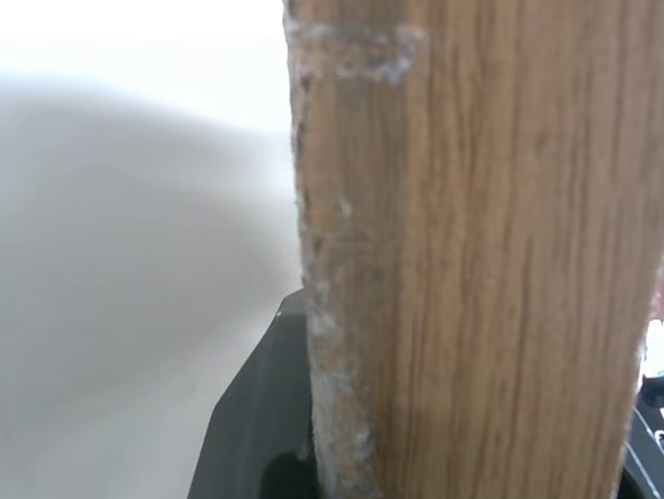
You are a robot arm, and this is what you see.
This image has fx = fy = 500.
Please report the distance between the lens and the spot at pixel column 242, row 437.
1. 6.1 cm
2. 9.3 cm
1. 6.1 cm
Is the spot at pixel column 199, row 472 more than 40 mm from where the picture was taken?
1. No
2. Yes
2. Yes
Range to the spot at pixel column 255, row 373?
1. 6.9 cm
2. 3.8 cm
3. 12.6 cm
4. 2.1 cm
1. 6.9 cm
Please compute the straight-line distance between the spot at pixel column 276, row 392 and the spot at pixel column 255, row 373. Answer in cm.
0.5 cm
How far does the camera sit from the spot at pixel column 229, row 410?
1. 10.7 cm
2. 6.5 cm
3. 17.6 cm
2. 6.5 cm
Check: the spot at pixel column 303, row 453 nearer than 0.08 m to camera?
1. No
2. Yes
2. Yes
